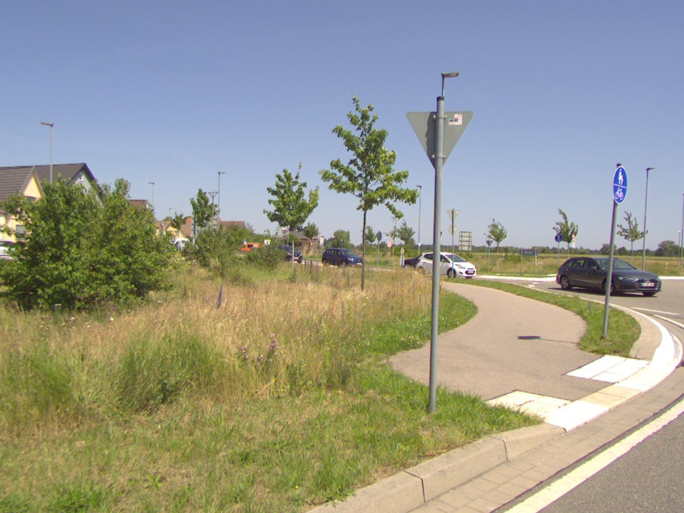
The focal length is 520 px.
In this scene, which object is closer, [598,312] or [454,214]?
[598,312]

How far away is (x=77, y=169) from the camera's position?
61.9 metres

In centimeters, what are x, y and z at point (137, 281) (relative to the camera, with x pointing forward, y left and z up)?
(948, 383, -44)

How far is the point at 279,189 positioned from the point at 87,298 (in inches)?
880

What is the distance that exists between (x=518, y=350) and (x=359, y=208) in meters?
9.47

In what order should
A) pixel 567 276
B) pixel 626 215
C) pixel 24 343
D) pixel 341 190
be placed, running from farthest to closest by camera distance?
pixel 626 215 > pixel 567 276 > pixel 341 190 > pixel 24 343

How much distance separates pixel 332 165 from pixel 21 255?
9.72 meters

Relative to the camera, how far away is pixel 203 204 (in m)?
41.9

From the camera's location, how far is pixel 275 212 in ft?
101

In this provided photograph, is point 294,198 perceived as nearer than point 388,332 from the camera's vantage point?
No

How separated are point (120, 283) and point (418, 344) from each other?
5242 mm

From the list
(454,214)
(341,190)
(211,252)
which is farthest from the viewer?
(454,214)

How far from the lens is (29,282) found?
8.88 m

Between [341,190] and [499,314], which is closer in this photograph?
[499,314]

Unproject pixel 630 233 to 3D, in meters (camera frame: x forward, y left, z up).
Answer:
(56.71, -29.99, 2.28)

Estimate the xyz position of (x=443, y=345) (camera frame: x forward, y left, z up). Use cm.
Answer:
(867, -164, -140)

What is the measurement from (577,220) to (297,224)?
5030 centimetres

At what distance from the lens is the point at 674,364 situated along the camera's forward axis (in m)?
7.56

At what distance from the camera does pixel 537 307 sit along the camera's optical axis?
1520 centimetres

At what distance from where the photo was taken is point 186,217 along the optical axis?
61.0m

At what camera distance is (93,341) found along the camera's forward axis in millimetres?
5022

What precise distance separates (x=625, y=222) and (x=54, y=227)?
2350 inches

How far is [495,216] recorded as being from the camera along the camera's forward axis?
7878 cm
